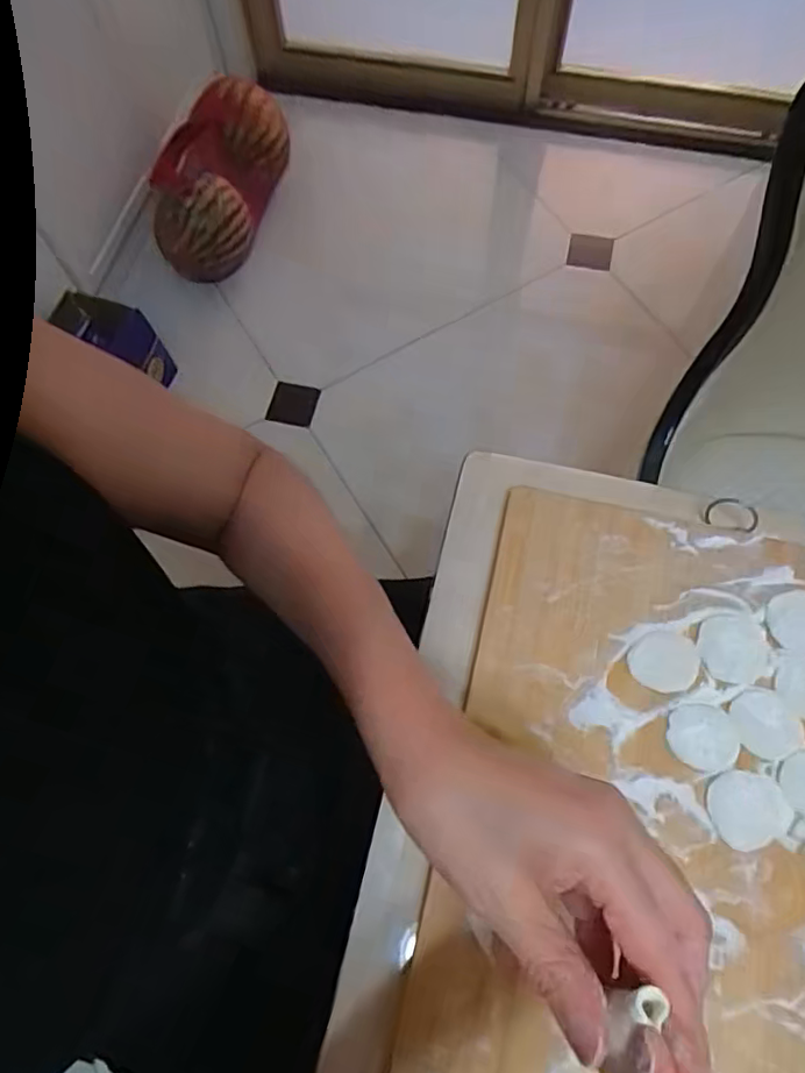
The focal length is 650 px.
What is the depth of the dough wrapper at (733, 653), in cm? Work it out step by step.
Edge pixels: (697, 648), (769, 648)
True size ≈ 4.6 cm
Apparent size = 769 - 697 = 72 px
Depth = focal length · true size / apparent size = 650 · 4.6 / 72 = 41.5 cm
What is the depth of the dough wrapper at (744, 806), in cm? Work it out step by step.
Edge pixels: (707, 811), (793, 811)
True size ≈ 5.0 cm
Apparent size = 793 - 707 = 86 px
Depth = focal length · true size / apparent size = 650 · 5.0 / 86 = 37.8 cm
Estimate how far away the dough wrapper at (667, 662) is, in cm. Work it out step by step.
Edge pixels: (626, 662), (700, 662)
True size ≈ 4.7 cm
Apparent size = 700 - 626 = 74 px
Depth = focal length · true size / apparent size = 650 · 4.7 / 74 = 41.3 cm
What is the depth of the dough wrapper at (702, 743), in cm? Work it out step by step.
Edge pixels: (665, 739), (738, 739)
True size ≈ 4.4 cm
Apparent size = 738 - 665 = 73 px
Depth = focal length · true size / apparent size = 650 · 4.4 / 73 = 39.2 cm
